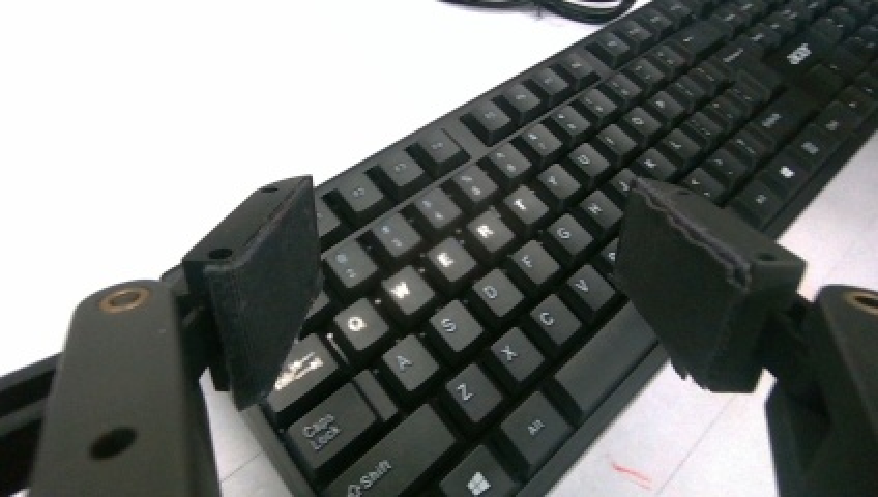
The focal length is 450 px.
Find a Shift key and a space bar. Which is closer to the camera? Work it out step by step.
Shift key: at (392, 469), depth: about 12.5 cm
Space bar: at (599, 367), depth: about 14.7 cm
Compare the depths: 12.5 < 14.7
Closer: Shift key
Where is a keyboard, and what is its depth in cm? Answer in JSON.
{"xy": [477, 353], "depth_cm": 14.7}
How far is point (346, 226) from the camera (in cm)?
16.0
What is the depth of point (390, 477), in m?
0.124
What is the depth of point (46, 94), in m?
0.195
